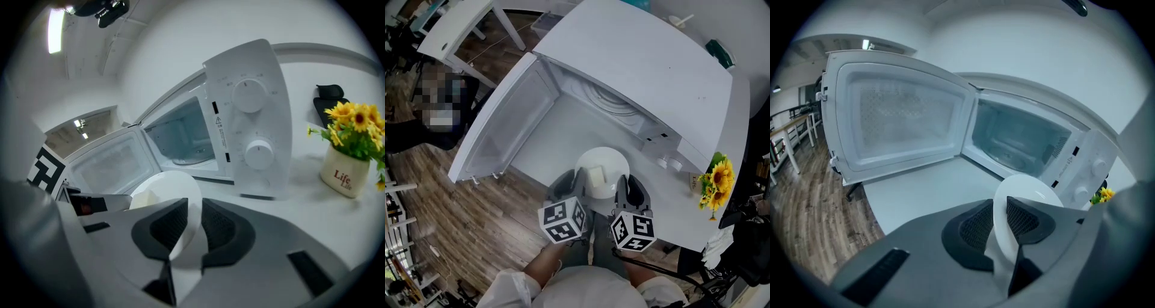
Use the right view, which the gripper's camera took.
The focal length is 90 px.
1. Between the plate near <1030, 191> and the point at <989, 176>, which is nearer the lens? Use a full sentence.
In this photo, of the point at <989, 176> and the plate near <1030, 191>, the one closer to the camera is the plate near <1030, 191>.
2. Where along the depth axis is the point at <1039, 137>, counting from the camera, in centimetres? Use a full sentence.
Looking through the camera, the point at <1039, 137> is about 38.8cm away.
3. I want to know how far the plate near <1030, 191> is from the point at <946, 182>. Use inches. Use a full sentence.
The distance separating the plate near <1030, 191> and the point at <946, 182> is roughly 7.5in.
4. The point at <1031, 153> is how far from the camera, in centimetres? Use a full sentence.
The depth of the point at <1031, 153> is 43.2cm.
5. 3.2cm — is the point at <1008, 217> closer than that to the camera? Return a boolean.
false
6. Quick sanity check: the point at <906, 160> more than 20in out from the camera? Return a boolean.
false
